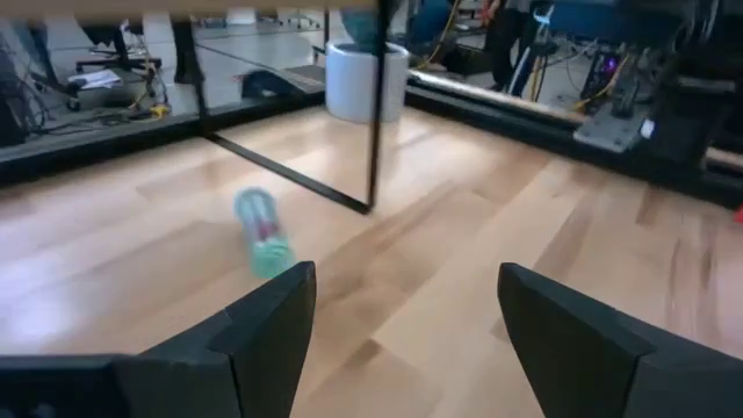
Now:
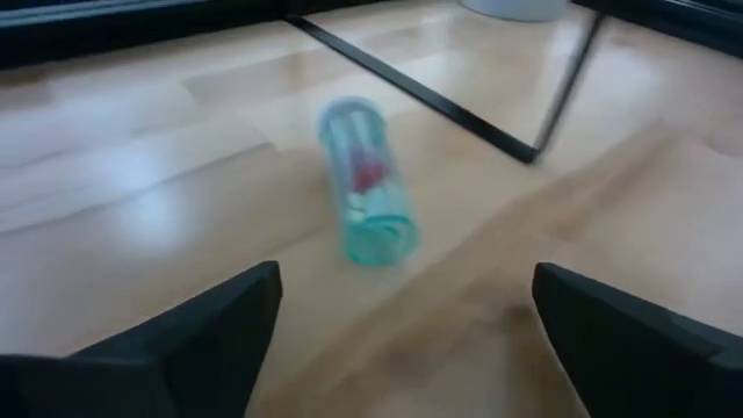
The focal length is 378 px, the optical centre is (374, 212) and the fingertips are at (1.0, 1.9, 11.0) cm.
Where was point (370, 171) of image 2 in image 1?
[266, 227]
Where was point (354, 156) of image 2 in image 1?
[255, 219]
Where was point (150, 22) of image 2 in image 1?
[99, 148]
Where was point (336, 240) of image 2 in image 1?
[249, 268]
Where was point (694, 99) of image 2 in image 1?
[475, 166]
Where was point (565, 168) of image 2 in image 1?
[388, 215]
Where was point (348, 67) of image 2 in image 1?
[250, 167]
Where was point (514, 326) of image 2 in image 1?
[351, 294]
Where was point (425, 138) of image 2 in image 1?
[301, 207]
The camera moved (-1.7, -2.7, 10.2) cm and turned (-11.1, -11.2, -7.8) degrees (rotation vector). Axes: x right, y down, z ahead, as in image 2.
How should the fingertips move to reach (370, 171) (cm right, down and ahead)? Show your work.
In image 1: (266, 227)
Lens distortion: small
Corrected for the turn = (266, 227) rotated by (11.1, 11.2, 7.8) degrees = (346, 144)
Shift in y = 144 − 171 = -27 px
Pixels from centre = 144 − 212 = -68 px
Depth = (focal length × move down − pixels from centre × move ahead) / shift = (378 × (-2.7) − (-68) × 10.2) / (-27) = (-1020.6 − (-693.6)) / (-27) = -327 / (-27) = 12.1 cm
Right of the camera = (x − centre x) × depth / focal length = (370 − 374) × 12.1 / 378 = -0.1 cm
Down from the camera = (y − centre y) × depth / focal length = (171 − 212) × 12.1 / 378 = -1.3 cm
Offset = (right, down, depth) − fingertips = (-0.1, -1.3, 12.1) − (1.0, 1.9, 11.0) = (-1.1, -3.2, 1.1) cm
Between the fingers? no
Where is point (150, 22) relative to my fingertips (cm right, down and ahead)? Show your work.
In image 1: (99, 148)
Lens distortion: small
Corrected for the turn = (99, 148) rotated by (11.1, 11.2, 7.8) degrees = (202, 50)
Shift in x = 202 − 150 = 52 px
Pixels from centre = 202 − 374 = -172 px
Depth = (focal length × move right − pixels from centre × move ahead) / shift = (378 × (-1.7) − (-172) × 10.2) / 52 = (-642.6 − (-1754.4)) / 52 = 1111.8 / 52 = 21.4 cm
Right of the camera ≈ -13.0 cm
Down from the camera ≈ -11.0 cm
Offset = (right, down, depth) − fingertips = (-13.0, -11.0, 21.4) − (1.0, 1.9, 11.0) = (-14.0, -12.9, 10.4) cm
Between the fingers? no
